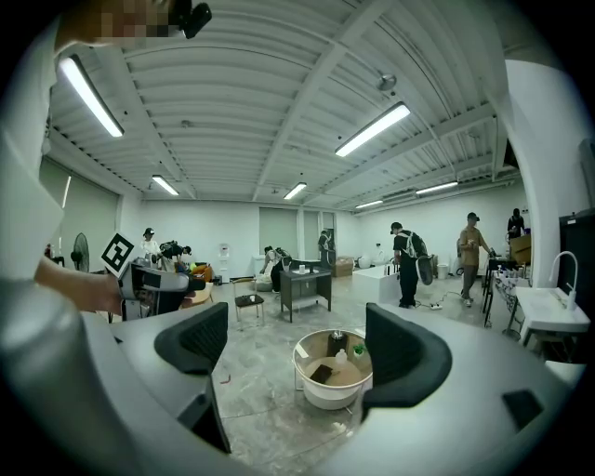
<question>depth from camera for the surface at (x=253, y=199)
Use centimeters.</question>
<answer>461.2 cm</answer>
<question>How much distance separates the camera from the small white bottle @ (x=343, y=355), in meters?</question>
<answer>0.731 m</answer>
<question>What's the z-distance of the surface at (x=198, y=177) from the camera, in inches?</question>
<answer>118.6 in</answer>
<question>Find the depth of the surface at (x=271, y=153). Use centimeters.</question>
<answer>222.8 cm</answer>
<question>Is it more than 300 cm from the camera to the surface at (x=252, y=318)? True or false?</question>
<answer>False</answer>
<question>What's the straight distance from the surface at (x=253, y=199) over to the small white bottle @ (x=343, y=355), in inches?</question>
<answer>185.7 in</answer>
